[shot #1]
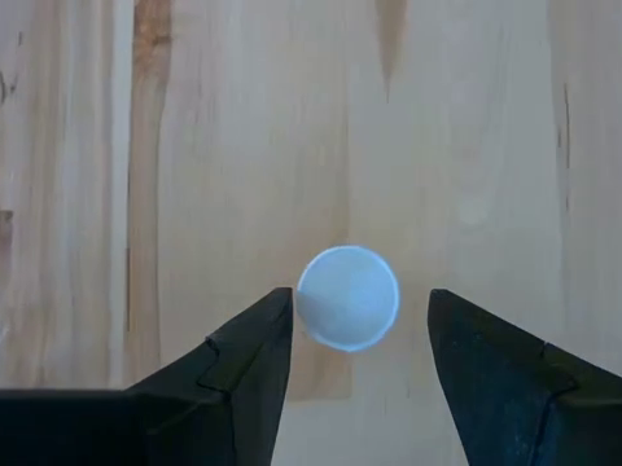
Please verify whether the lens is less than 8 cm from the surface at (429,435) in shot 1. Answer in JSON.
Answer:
{"estimate": false}
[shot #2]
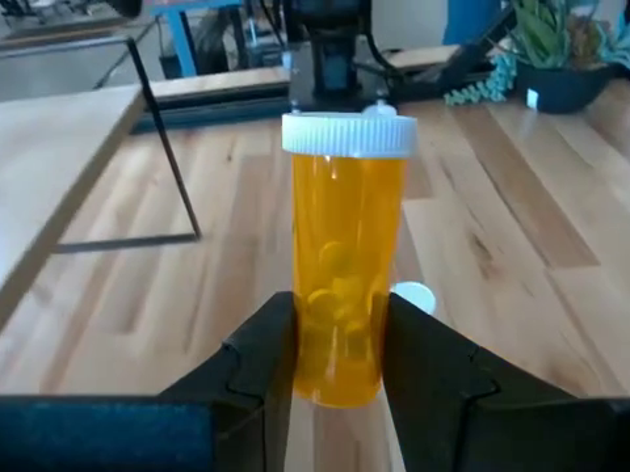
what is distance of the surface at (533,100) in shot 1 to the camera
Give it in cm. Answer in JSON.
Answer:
{"estimate_cm": 18.1}
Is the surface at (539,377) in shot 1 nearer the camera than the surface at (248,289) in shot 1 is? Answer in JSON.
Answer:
{"estimate": true}
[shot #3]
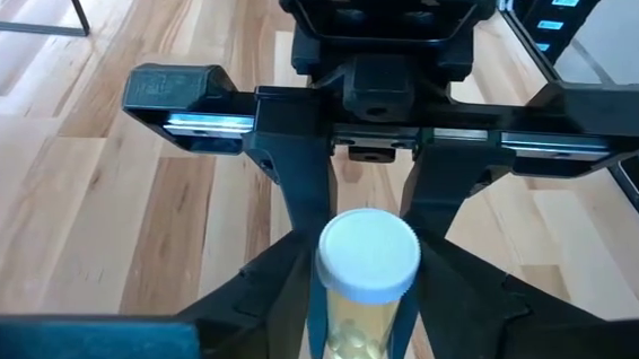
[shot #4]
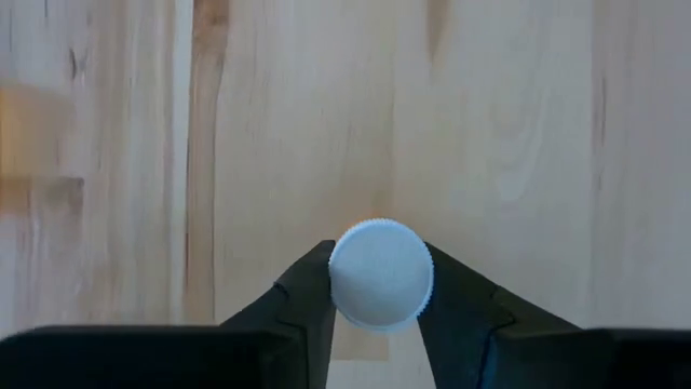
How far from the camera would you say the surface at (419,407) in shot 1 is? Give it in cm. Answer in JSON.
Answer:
{"estimate_cm": 17.0}
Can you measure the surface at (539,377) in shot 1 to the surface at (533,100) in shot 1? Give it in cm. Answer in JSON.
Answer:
{"estimate_cm": 15.9}
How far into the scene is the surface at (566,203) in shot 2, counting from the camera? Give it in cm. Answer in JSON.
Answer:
{"estimate_cm": 37.9}
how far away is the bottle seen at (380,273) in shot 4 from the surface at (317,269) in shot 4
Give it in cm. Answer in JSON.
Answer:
{"estimate_cm": 1.5}
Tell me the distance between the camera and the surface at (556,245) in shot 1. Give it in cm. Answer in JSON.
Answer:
{"estimate_cm": 17.6}
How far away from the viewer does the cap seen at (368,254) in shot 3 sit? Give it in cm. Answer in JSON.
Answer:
{"estimate_cm": 9.1}
